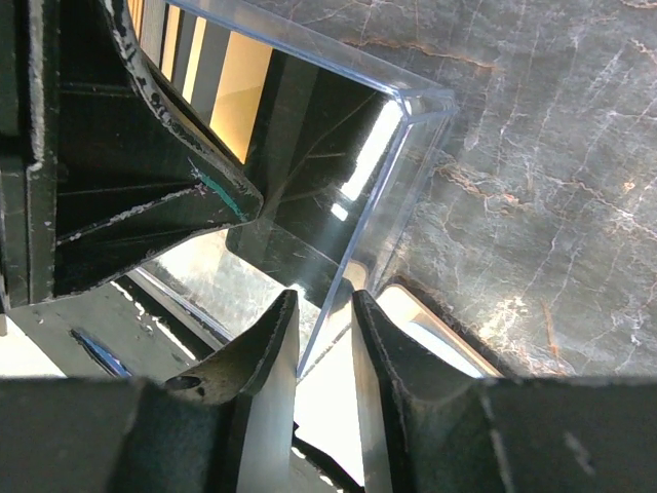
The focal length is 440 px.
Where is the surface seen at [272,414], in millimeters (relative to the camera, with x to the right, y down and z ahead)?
(-10, 29, 76)

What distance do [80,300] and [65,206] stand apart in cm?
21.5

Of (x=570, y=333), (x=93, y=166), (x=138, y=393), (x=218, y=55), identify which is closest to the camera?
(x=138, y=393)

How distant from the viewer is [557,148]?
0.14 meters

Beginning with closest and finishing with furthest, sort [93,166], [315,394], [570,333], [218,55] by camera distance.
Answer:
[93,166]
[570,333]
[218,55]
[315,394]

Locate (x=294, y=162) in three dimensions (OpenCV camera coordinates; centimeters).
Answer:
(-1.4, -3.5, 18.6)

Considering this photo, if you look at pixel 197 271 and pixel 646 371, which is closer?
pixel 646 371

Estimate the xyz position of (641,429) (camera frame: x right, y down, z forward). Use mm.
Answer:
(22, 13, 31)

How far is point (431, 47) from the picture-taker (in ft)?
0.49

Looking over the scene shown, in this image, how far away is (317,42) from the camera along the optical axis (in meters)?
0.17

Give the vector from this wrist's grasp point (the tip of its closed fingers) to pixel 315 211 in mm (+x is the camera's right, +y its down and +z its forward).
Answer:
(-5, -33, 38)

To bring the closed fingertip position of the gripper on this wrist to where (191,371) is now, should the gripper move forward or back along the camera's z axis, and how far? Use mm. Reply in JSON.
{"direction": "back", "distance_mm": 67}

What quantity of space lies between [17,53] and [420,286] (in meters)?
0.15

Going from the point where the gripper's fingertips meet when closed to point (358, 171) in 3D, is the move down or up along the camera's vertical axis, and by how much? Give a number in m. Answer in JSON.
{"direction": "up", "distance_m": 0.047}

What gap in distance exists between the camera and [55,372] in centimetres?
34.1

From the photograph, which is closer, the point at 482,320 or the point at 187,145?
the point at 187,145

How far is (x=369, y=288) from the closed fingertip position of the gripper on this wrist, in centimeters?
4.1

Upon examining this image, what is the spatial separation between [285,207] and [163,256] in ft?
0.30

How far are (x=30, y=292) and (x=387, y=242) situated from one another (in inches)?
4.70

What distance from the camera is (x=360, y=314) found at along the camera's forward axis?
0.383 ft

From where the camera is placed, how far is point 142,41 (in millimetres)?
202

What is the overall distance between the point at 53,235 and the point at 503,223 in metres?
0.14

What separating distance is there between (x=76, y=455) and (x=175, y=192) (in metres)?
0.11

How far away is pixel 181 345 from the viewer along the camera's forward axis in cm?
26.4

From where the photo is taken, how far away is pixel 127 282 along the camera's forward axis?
0.27 metres

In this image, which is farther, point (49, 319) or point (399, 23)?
point (49, 319)

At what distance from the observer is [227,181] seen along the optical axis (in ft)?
0.47
